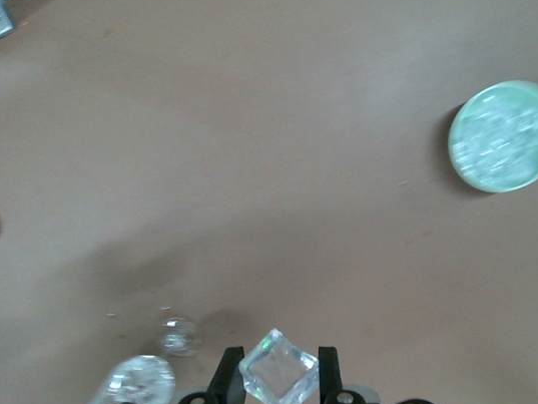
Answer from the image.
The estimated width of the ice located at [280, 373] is 2.9 cm.
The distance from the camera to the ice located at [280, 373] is 15.5 cm.
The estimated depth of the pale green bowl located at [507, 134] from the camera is 50.3 cm.
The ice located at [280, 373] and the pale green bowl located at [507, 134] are 47.8 cm apart.
